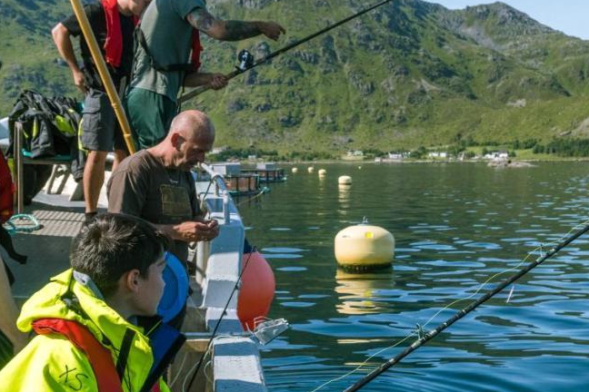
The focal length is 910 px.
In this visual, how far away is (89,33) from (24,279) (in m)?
3.15

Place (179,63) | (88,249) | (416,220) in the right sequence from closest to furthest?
(88,249) → (179,63) → (416,220)

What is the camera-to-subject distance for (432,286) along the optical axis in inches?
716

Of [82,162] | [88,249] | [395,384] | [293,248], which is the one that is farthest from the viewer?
[293,248]

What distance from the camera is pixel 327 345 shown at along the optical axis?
12688 millimetres

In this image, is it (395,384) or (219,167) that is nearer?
(395,384)

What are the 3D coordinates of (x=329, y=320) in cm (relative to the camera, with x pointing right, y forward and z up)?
(57, 1466, -202)

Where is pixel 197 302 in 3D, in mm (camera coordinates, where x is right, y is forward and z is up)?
(-882, 8462, -984)

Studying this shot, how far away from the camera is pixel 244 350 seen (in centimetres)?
646

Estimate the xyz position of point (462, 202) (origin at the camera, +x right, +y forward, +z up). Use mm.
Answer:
(8657, 46565, -340)

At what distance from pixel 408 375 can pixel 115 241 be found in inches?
309

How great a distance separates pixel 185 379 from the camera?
6922mm

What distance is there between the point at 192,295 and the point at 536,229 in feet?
78.0

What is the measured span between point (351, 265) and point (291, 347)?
8.02 meters

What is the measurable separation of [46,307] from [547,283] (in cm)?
1597

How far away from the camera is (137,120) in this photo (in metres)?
8.13

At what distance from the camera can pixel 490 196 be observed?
172ft

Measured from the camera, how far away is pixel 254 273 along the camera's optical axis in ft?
31.7

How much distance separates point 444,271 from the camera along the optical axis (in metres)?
20.3

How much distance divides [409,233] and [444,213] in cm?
941

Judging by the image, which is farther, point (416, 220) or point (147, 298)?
point (416, 220)

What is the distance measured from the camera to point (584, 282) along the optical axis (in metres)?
17.6

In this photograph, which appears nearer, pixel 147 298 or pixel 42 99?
pixel 147 298
